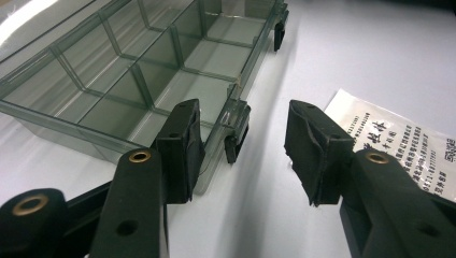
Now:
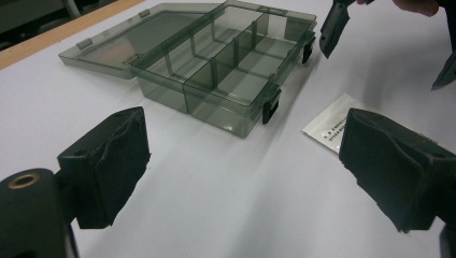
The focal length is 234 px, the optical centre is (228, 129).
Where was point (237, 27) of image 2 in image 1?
[179, 6]
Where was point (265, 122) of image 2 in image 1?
[231, 161]
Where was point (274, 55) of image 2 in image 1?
[235, 42]
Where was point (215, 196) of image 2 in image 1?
out of view
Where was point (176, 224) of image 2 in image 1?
out of view
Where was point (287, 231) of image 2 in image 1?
out of view
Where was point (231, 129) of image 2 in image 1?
hidden
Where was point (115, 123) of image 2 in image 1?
on the gripper
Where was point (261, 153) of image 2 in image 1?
[233, 218]
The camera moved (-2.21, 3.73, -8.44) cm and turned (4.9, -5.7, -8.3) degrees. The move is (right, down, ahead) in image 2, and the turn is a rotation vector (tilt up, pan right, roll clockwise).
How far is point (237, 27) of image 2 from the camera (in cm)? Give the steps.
Match in image 1: (179, 6)
Lens distortion: small
Corrected for the turn = (179, 6) rotated by (-4.9, 5.7, 8.3) degrees = (220, 28)
Parallax in x = 220 − 237 = -17 px
Pixels from centre = 220 − 228 = -8 px
Depth = (focal length × move right − pixels from centre × move ahead) ÷ parallax = (234 × (-2.21) − (-8) × (-8.44)) ÷ (-17) = (-517.14 − 67.52) ÷ (-17) = -584.66 ÷ (-17) = 34.4 cm
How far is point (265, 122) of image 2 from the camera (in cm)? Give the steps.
Match in image 1: (231, 161)
Lens distortion: small
Corrected for the turn = (231, 161) rotated by (-4.9, 5.7, 8.3) degrees = (248, 184)
Parallax in y = 184 − 122 = 62 px
Pixels from centre = 184 − 129 = 55 px
Depth = (focal length × move down − pixels from centre × move ahead) ÷ parallax = (234 × 3.73 − 55 × (-8.44)) ÷ 62 = (872.82 − (-464.2)) ÷ 62 = 1337.02 ÷ 62 = 21.6 cm
